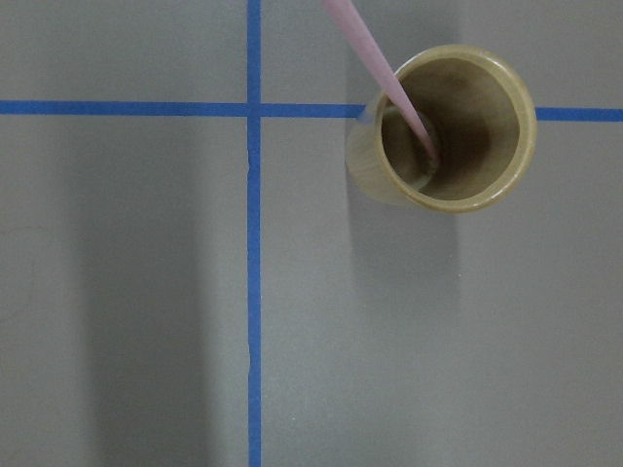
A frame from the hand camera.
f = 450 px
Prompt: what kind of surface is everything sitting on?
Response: it's a plain, flat gray surface with blue lines crossing it.

Prompt: Distance of the tan cup at x=449, y=126 from camera < 0.1 meters? Answer yes or no.
Response: No.

Prompt: How far is point x=12, y=200 to point x=398, y=128?
Response: 0.294 meters.

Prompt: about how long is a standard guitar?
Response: about one meter

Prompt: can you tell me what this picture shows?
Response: a cream-colored cup with a long pink stick-like object going into it, seen from above on a gray surface marked with blue lines.

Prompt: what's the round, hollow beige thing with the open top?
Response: a cup

Prompt: How far apart are point x=274, y=267 and the tan cup at x=449, y=126 in real space, point to point?
Response: 0.164 meters.

